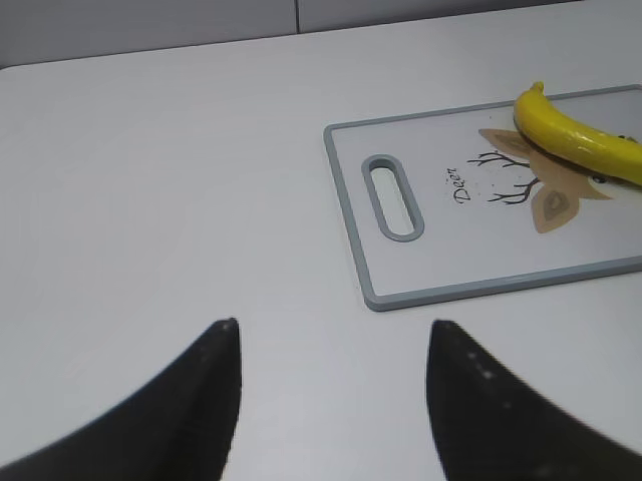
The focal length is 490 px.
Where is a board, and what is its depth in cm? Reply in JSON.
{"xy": [451, 252], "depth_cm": 40.1}
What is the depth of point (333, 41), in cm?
63.2
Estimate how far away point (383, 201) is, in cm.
44.5
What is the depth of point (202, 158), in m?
0.491
